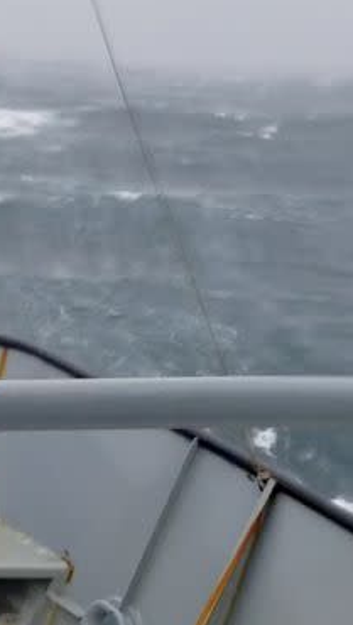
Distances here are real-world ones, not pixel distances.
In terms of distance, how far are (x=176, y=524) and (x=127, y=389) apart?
4.43 m

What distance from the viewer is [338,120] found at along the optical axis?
1771 inches

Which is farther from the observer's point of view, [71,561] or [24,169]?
[24,169]

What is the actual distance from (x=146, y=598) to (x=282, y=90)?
65.6 metres

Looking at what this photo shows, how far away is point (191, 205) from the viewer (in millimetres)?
25851

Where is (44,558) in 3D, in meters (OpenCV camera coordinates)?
(-0.72, 1.35, 5.70)

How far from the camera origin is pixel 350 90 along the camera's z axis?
6695cm

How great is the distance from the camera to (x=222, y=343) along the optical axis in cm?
1523

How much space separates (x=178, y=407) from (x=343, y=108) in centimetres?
5073

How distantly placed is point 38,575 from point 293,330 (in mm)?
10716

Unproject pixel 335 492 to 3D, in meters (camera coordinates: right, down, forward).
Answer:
(1.49, 1.68, 9.87)

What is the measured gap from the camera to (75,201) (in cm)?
2463

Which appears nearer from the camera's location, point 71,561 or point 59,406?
point 59,406

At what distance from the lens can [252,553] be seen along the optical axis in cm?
486

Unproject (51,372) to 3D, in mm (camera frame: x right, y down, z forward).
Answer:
(-812, 388, 6870)

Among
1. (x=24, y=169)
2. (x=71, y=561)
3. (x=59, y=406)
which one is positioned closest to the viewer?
(x=59, y=406)

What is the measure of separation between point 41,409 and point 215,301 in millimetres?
16467

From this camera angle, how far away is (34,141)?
33.3 m

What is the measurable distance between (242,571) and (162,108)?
4451cm

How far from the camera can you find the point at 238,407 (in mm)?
1091

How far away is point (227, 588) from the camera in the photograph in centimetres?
479

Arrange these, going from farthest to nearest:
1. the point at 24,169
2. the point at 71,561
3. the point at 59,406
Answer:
the point at 24,169 > the point at 71,561 > the point at 59,406
